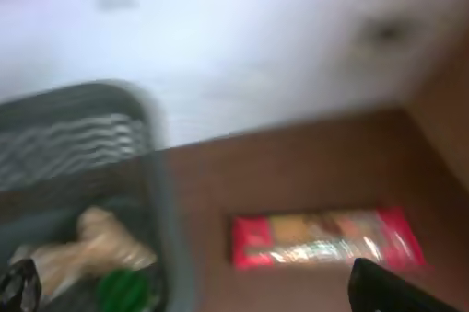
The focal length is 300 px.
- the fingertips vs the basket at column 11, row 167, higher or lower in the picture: lower
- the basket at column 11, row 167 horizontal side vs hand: left
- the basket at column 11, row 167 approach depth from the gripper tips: 30.6 cm
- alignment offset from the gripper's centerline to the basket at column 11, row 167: left: 26.3 cm, then down: 10.6 cm
